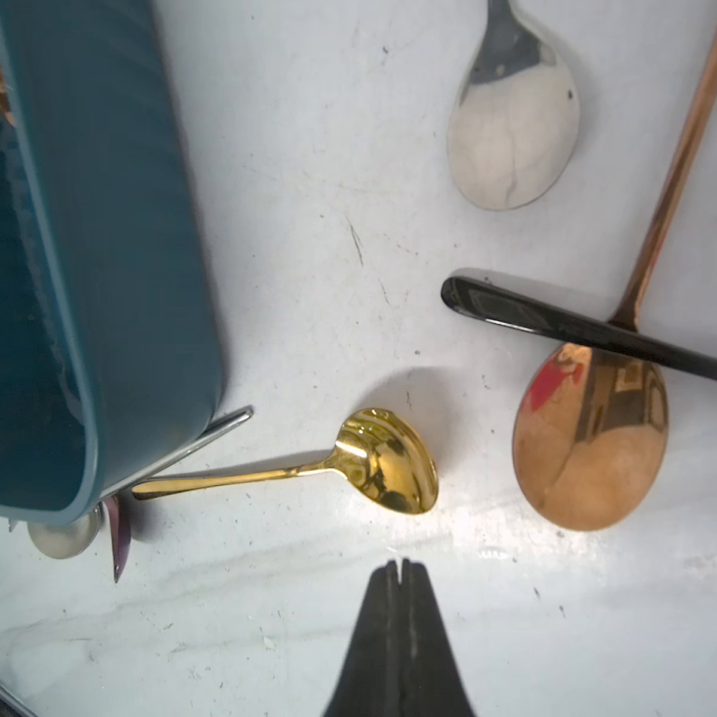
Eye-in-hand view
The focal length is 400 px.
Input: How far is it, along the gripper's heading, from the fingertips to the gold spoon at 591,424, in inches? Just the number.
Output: 1.1
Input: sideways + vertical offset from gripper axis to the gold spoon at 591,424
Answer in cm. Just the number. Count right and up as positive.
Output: (5.1, 2.5)
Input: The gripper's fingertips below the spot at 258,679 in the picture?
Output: no
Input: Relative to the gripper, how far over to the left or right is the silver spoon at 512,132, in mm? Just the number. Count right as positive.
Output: 29
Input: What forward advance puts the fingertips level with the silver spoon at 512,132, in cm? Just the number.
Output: 5.9
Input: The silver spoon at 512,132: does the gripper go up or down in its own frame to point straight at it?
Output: up
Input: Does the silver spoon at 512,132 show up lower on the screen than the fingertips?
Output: no
